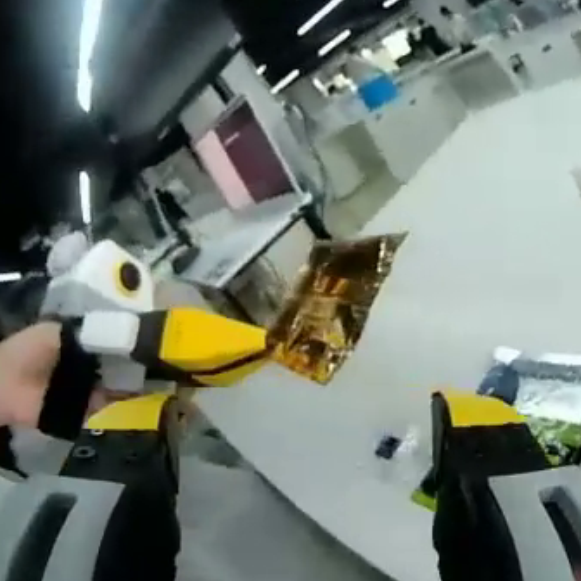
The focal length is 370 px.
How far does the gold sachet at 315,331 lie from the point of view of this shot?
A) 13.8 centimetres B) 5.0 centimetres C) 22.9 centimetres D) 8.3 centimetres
A) 13.8 centimetres
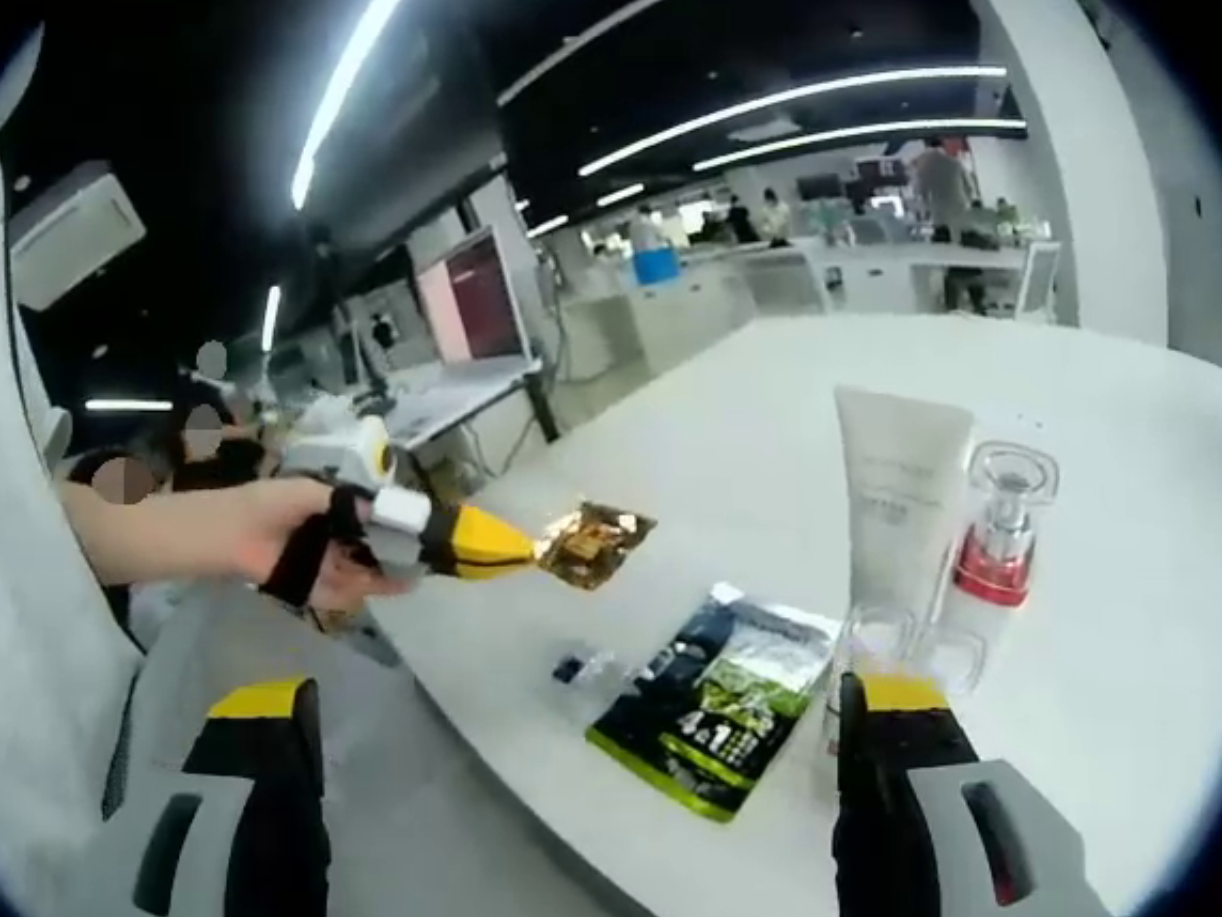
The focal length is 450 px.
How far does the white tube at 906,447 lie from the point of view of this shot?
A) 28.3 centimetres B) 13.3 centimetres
B) 13.3 centimetres
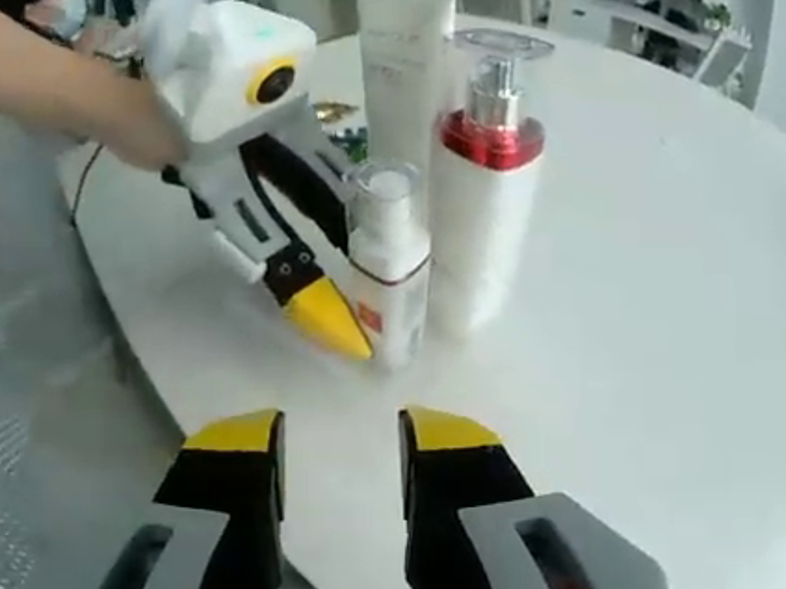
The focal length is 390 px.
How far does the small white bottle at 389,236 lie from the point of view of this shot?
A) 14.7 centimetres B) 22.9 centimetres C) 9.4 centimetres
A) 14.7 centimetres
